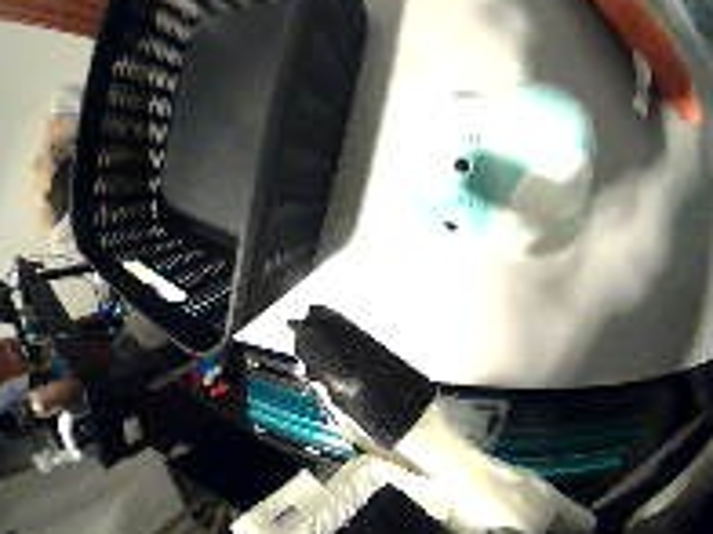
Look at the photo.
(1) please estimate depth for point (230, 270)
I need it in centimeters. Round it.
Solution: 28 cm.
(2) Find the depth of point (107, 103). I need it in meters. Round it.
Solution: 0.20 m.
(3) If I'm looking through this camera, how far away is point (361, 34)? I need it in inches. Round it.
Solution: 8 in.
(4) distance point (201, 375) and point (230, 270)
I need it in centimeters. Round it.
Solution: 102 cm.
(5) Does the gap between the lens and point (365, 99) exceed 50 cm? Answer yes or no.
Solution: No.
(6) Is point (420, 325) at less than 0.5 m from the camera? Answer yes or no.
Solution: Yes.
